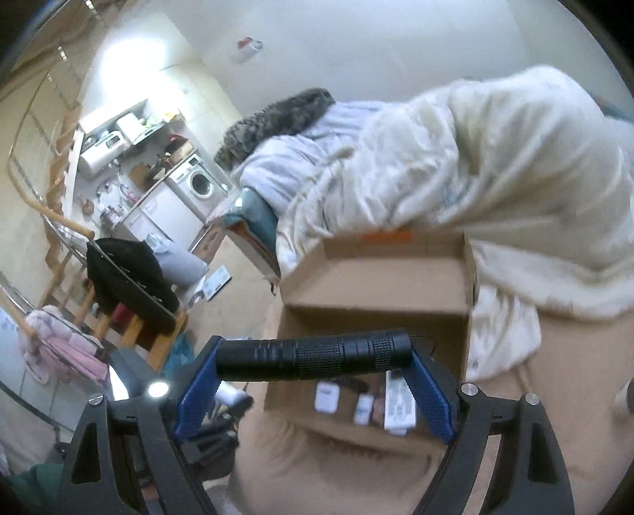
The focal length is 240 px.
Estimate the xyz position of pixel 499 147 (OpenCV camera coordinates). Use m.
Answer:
(0.310, -0.214, 0.280)

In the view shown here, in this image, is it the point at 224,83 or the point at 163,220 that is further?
the point at 163,220

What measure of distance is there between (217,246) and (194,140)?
5.236 ft

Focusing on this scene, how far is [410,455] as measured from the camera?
0.274 metres

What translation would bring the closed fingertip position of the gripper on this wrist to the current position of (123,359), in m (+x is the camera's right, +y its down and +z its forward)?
(-0.164, 0.035, 0.022)

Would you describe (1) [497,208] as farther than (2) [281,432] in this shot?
No

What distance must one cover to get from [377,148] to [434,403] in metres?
0.558

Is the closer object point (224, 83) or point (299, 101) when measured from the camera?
point (299, 101)

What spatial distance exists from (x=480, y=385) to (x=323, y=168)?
1.898ft

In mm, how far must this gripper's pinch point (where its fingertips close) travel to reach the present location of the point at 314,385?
336

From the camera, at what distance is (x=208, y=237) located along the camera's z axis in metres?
2.526

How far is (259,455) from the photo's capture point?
0.367 m

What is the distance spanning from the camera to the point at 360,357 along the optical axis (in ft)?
0.326

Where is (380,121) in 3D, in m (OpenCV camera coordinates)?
(0.168, -0.389, 0.515)

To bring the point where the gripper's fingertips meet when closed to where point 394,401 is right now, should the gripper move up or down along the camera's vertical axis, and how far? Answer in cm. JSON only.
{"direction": "down", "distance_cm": 14.4}

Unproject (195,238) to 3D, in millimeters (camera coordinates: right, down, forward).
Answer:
(-1399, -423, 2597)

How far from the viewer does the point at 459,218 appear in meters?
0.387

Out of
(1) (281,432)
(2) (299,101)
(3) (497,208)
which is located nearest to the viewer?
(3) (497,208)

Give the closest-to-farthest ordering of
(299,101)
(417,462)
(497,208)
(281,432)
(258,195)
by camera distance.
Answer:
1. (417,462)
2. (497,208)
3. (281,432)
4. (258,195)
5. (299,101)

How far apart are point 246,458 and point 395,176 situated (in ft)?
2.080

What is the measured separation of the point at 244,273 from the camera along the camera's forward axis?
167.6 centimetres

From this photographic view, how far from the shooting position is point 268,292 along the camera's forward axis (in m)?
1.419

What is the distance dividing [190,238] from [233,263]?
3.641 ft

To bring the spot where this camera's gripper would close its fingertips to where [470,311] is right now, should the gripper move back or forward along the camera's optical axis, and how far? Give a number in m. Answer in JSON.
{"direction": "forward", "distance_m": 0.123}

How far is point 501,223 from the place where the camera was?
33.3 centimetres

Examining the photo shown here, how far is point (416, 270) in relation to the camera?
38.1 centimetres

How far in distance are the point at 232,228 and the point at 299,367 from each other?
0.576 m
